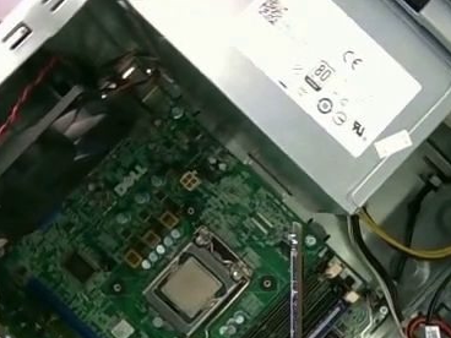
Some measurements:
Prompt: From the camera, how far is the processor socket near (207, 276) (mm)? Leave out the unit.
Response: 339

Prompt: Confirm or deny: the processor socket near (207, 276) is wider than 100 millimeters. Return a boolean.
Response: false

